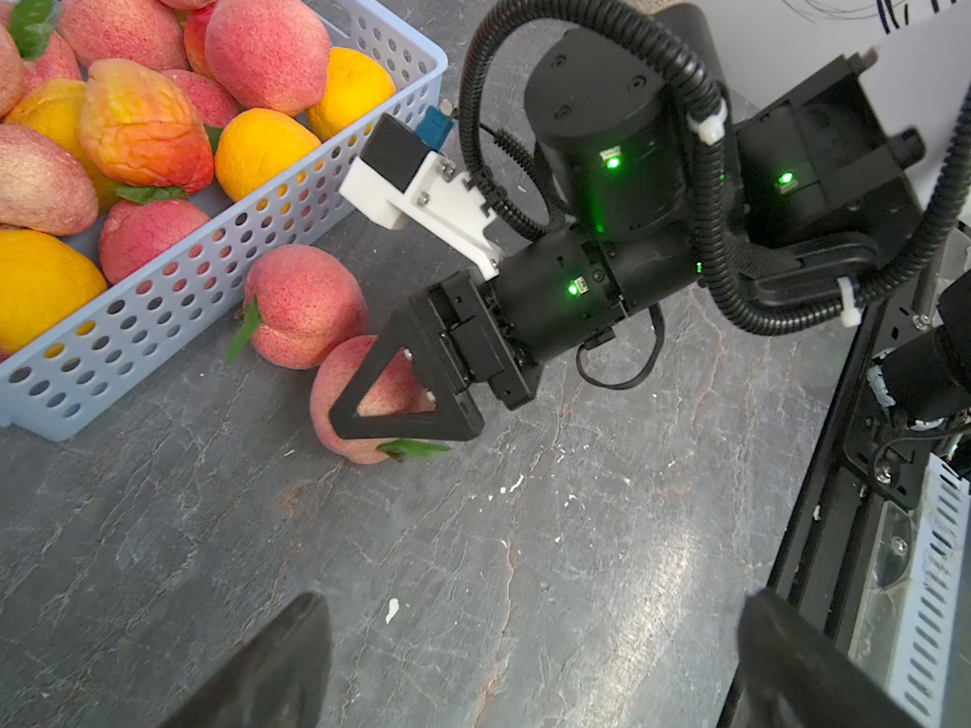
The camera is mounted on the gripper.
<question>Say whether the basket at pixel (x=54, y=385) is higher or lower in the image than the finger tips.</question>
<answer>The basket at pixel (x=54, y=385) is higher in the image.</answer>
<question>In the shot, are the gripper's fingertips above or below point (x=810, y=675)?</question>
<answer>In the shot, the gripper's fingertips are above point (x=810, y=675).</answer>
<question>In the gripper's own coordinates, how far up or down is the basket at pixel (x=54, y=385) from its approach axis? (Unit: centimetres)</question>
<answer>Shift 4.1 cm down.</answer>
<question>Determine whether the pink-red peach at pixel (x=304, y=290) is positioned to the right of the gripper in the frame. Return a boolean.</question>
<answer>False</answer>
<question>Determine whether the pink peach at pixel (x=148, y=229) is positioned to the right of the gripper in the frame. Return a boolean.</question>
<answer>False</answer>
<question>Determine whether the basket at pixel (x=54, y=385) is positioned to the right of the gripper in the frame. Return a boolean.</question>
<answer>False</answer>
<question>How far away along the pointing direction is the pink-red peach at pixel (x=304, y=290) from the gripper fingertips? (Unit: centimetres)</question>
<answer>That'd be 19.8 cm.</answer>
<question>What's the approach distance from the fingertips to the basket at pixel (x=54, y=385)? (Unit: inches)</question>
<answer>Something like 5.5 in.</answer>
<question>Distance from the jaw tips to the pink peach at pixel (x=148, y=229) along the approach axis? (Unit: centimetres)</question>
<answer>Roughly 20.5 cm.</answer>
